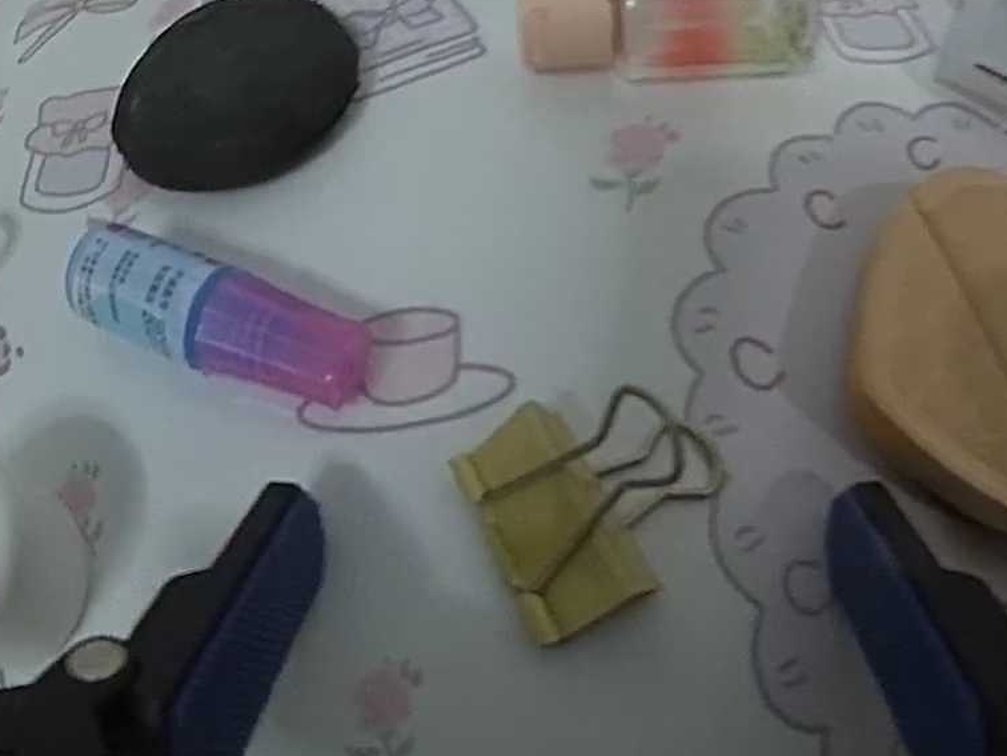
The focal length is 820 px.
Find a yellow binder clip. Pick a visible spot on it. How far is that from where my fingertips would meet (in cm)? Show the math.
Where the fingertips would meet: pixel (575, 487), depth ≈ 13.1 cm
Yellow binder clip: pixel (553, 515), depth ≈ 11.6 cm
Ahead = object depth - fingertip depth = 11.6 - 13.1 = -1.5 cm
Right of the fingertips ≈ -0.3 cm
Down from the fingertips ≈ 0.0 cm
Distance = √(ahead² + right² + down²) = √((-1.5)² + (-0.3)² + 0.0²) = 1.5 cm
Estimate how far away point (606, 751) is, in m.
0.102
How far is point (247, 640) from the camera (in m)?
0.084
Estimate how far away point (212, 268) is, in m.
0.123
